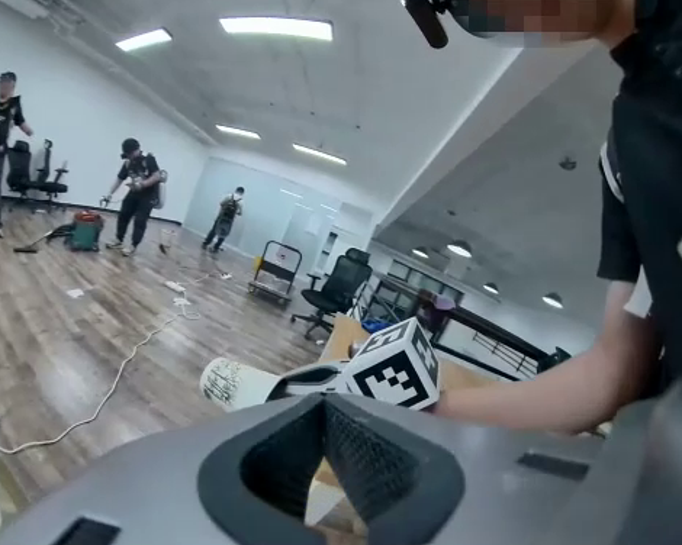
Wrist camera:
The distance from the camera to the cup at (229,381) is 0.21 m.
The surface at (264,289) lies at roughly 2.78 m from the camera.
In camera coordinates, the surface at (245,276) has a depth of 3.56 m.
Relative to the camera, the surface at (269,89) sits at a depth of 3.46 m.
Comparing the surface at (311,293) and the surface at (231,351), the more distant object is the surface at (311,293).
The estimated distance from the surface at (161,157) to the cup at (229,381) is 6.34 m.
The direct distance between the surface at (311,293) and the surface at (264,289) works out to 0.73 m.
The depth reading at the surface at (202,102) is 3.92 m.
